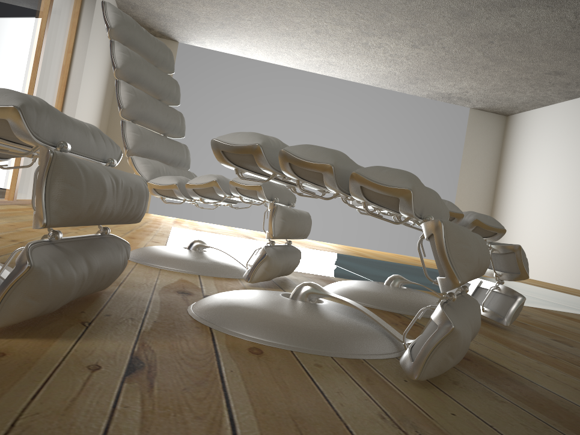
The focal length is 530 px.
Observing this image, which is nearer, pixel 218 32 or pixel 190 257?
pixel 190 257

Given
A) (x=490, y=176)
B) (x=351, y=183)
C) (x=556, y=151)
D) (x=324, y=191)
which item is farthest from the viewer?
(x=490, y=176)

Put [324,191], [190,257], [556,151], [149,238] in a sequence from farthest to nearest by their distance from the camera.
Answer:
[556,151] → [149,238] → [190,257] → [324,191]

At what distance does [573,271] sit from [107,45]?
625 cm

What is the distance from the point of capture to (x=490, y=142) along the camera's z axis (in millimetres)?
8430

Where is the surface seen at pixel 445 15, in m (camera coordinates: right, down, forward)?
(1.50, -1.96, 5.10)

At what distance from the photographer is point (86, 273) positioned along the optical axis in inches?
40.0

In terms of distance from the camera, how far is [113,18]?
2.03 m

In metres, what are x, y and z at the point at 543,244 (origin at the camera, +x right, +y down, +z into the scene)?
(3.40, 0.36, 7.18)

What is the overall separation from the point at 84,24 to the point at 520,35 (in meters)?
4.34

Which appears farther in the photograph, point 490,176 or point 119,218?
point 490,176

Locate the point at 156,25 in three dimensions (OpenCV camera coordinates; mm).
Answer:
(-1739, -2502, 6853)

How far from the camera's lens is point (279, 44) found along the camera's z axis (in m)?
6.81

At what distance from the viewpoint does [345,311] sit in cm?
128

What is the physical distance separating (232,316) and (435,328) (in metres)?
0.43

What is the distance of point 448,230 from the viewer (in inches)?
37.1

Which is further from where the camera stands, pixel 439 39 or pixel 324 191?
pixel 439 39

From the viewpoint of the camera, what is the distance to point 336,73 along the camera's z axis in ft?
25.2

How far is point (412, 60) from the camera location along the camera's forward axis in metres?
6.59

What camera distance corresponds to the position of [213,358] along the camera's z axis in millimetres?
913

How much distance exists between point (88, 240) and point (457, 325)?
759 mm

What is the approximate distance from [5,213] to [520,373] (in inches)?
119

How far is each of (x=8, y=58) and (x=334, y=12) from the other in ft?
10.5
